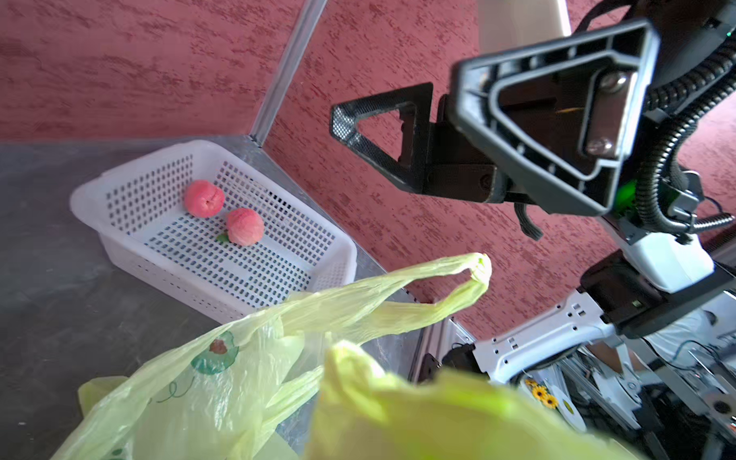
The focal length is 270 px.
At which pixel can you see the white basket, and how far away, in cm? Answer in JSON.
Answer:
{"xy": [87, 195], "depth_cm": 30.2}

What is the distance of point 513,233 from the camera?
69.6 centimetres

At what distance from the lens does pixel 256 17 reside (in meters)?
0.59

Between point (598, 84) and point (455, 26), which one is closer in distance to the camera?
point (598, 84)

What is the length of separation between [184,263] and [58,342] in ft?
0.52

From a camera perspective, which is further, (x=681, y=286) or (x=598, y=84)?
(x=681, y=286)

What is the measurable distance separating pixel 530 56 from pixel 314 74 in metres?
0.79

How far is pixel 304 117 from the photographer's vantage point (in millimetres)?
804

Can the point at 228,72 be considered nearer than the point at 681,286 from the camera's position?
No

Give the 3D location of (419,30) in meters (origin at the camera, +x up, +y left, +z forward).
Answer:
(0.438, -0.121, 0.638)

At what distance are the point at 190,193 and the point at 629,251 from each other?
0.59 m

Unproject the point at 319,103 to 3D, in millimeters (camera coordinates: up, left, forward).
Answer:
(336, 138, 774)

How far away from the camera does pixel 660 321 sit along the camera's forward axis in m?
0.33

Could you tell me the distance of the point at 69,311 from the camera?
1.015ft

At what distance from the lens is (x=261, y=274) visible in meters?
0.50

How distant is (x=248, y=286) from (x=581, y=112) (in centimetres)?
48.1

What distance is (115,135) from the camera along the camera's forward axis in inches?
20.50

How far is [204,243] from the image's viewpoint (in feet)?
1.55
